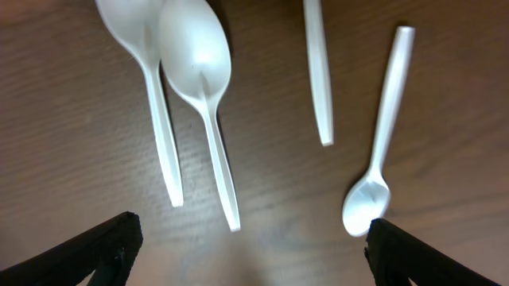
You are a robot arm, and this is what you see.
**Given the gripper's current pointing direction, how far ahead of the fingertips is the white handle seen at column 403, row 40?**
0.101 metres

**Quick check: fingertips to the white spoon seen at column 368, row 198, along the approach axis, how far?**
0.099 metres

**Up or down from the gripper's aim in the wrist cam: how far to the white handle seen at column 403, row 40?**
up by 0.062 metres

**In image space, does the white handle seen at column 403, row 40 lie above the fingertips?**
yes

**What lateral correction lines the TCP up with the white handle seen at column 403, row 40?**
right by 0.094 metres

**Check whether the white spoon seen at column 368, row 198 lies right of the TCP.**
yes

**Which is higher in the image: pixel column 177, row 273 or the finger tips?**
the finger tips

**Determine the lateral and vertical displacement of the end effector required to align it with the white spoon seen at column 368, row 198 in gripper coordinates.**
right by 0.093 metres, down by 0.056 metres

